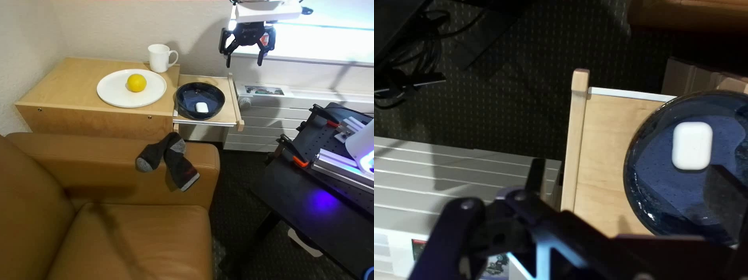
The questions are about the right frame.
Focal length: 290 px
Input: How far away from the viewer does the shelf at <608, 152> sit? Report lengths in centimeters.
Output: 39.7
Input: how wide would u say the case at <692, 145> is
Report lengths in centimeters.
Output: 4.7
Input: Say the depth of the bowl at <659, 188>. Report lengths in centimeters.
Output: 38.9
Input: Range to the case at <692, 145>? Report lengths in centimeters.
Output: 35.7
